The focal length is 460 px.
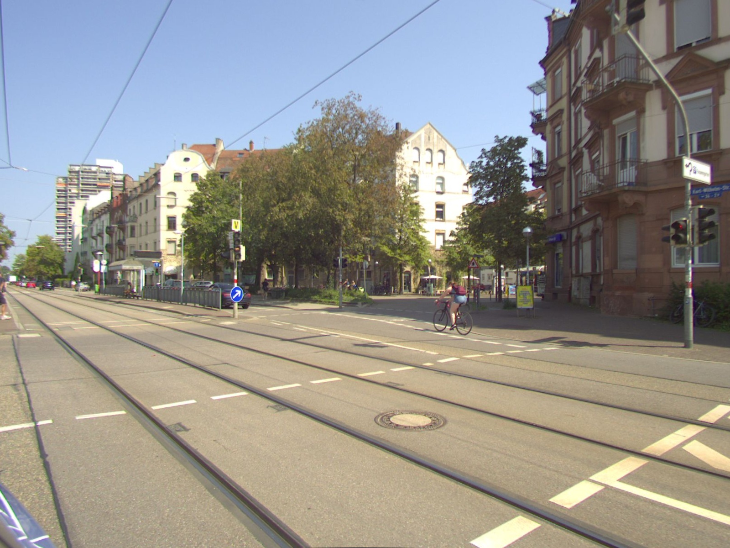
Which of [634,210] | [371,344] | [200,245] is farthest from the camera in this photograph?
[200,245]

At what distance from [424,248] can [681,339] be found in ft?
117

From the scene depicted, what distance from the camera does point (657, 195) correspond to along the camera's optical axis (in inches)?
638

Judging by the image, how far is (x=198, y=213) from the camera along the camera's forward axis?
5018cm

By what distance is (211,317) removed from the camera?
19.0 meters

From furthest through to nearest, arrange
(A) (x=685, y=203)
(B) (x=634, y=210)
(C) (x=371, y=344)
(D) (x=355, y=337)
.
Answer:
(B) (x=634, y=210)
(A) (x=685, y=203)
(D) (x=355, y=337)
(C) (x=371, y=344)

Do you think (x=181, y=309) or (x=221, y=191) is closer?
(x=181, y=309)

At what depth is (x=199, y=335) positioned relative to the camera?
1303 cm

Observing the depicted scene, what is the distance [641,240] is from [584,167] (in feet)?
31.2

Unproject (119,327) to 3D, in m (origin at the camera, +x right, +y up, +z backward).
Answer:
(-8.25, -1.75, -15.25)

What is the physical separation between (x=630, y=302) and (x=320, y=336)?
473 inches

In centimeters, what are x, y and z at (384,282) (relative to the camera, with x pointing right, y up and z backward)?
(245, -106, -5731)

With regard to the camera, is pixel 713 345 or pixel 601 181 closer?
pixel 713 345

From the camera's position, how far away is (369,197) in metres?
30.0

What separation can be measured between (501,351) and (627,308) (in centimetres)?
997

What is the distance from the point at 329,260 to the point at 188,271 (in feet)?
130

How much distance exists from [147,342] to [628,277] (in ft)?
54.5

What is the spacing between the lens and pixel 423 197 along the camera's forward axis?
5632 cm

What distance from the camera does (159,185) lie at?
2588 inches

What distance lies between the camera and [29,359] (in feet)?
28.5

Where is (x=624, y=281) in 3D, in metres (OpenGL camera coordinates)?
(9.92, -0.30, -17.46)

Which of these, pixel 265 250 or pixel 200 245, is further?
pixel 200 245

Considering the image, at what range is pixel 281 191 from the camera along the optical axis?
35.7m
